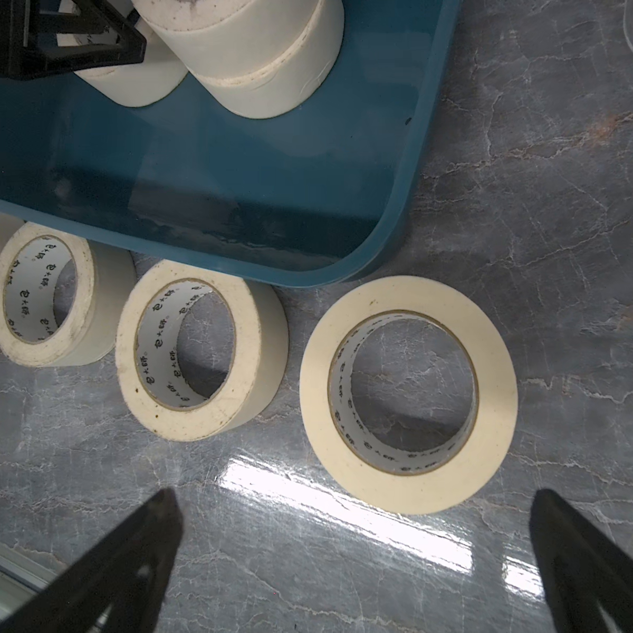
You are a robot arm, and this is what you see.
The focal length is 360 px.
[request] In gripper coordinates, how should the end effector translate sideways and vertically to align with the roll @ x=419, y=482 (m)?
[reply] 0.034 right, then 0.066 down
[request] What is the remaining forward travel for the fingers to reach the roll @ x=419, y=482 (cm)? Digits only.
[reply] 6.2
